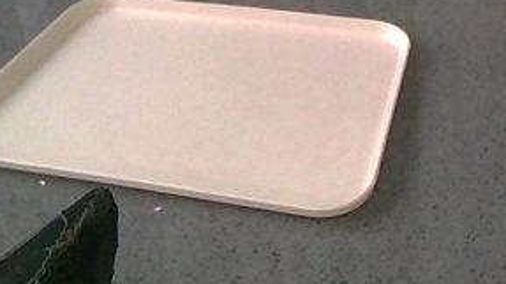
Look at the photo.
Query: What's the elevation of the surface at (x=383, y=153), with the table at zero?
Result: about 0 mm
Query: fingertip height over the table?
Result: about 237 mm
